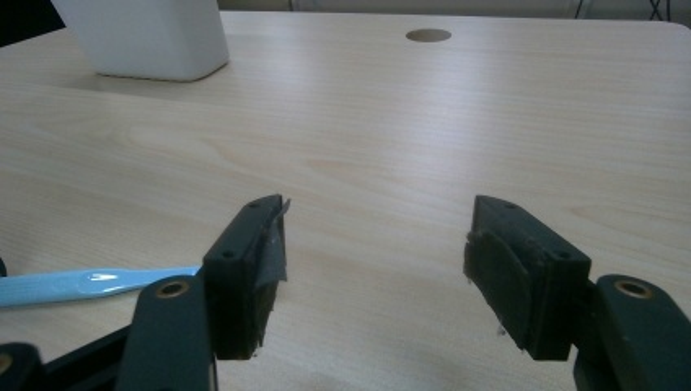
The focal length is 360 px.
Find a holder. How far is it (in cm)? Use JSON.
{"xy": [147, 36], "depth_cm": 30.6}
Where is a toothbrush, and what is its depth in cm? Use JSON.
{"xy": [90, 285], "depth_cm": 15.5}
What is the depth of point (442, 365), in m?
0.123
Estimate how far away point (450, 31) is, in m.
0.399
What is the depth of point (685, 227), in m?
0.161
